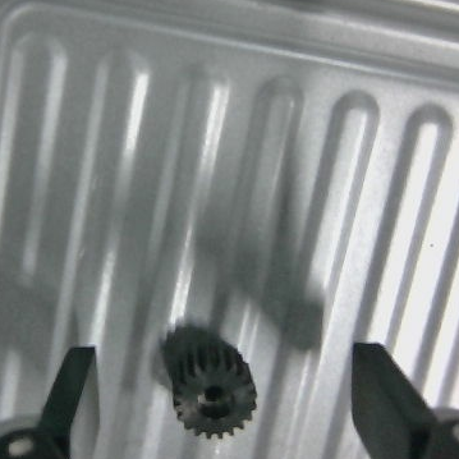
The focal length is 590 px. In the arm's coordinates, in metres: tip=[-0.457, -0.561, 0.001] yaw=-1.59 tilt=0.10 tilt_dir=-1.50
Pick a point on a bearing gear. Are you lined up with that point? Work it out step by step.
Bearing gear: pixel (209, 395)
Where the gripper would land: (222, 372)
Offset right in the picture ≈ -0.005 m
Offset up in the picture ≈ -0.002 m
Picture right, in the arm's axes = (cos(yaw), sin(yaw)) = (cos(-1.59), sin(-1.59)) = (-0.019, -1.000)
Picture up, in the arm's axes = (-sin(yaw), cos(yaw)) = (1.000, -0.019)
Move = offset right × picture right + offset up × picture up = -0.005 × (-0.019, -1.000) + (-0.002) × (1.000, -0.019) = (-0.002, 0.005) m
Target = tip + move = (-0.457, -0.561) + (-0.002, 0.005) = (-0.459, -0.556) m
Length of the move = √((-0.002)² + 0.005²) = 0.005 m
Lined up (within 0.02 m)? 0.005 < 0.02, so yes
